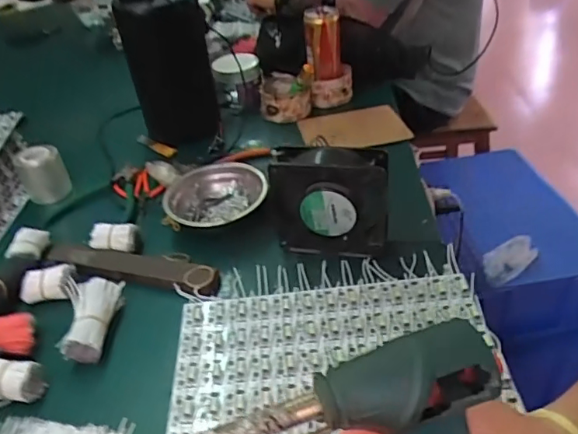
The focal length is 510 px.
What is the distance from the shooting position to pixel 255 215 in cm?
61.4

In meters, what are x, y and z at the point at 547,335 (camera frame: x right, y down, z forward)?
(0.520, 0.239, 1.019)

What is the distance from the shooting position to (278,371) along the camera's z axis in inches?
18.00

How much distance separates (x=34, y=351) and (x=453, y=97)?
112.6cm

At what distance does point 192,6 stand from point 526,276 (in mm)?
750

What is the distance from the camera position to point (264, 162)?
0.75m

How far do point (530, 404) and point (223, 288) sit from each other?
2.863 ft

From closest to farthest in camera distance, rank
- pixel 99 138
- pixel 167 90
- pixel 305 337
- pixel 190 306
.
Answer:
1. pixel 305 337
2. pixel 190 306
3. pixel 167 90
4. pixel 99 138

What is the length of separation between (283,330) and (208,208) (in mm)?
229

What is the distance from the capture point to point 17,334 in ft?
1.64

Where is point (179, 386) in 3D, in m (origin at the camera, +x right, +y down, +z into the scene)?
(-0.098, 0.152, 0.457)

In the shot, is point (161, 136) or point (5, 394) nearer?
point (5, 394)

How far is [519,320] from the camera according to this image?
3.246ft

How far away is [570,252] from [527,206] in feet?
0.52

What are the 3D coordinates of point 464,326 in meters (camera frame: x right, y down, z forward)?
(0.089, 0.055, 0.257)

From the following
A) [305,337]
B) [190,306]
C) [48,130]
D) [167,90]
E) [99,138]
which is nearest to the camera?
[305,337]

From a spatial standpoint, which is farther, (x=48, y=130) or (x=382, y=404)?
(x=48, y=130)

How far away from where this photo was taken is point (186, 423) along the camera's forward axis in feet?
1.40

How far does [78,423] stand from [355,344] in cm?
25.4

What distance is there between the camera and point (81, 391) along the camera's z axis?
467 millimetres

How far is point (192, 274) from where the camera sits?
21.86 inches

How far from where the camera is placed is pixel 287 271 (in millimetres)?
562

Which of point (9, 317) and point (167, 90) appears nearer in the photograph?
point (9, 317)
